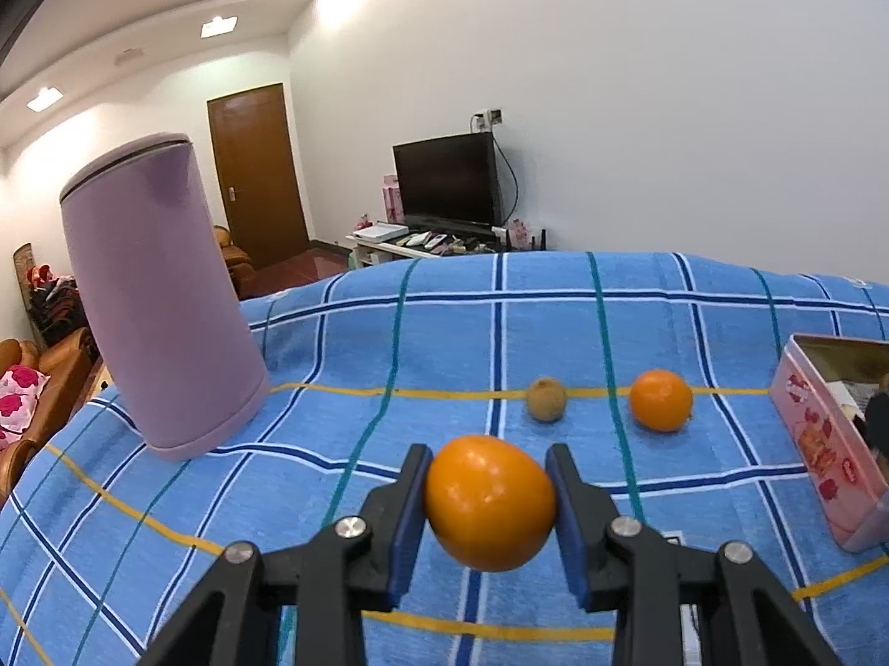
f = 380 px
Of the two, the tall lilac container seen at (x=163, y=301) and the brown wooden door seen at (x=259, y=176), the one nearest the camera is the tall lilac container.
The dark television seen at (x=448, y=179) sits 67.3 inches from the camera.
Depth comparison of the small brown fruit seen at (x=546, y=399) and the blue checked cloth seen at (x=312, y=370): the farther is the blue checked cloth.
